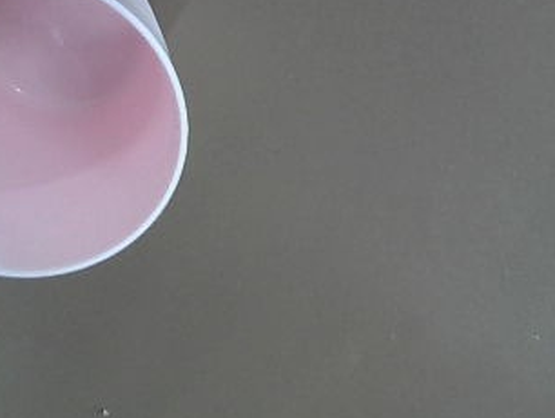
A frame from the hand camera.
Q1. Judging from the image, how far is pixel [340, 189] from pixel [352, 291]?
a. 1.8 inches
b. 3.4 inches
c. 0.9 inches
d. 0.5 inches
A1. a. 1.8 inches

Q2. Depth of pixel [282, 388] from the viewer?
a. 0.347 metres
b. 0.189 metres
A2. a. 0.347 metres

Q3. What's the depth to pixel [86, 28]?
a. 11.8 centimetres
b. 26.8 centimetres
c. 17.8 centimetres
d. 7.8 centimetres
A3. b. 26.8 centimetres

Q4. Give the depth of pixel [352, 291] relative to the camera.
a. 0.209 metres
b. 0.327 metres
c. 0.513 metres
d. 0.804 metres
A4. b. 0.327 metres

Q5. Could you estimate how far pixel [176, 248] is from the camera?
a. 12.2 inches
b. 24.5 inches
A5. a. 12.2 inches

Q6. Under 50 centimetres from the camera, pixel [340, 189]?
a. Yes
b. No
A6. a. Yes

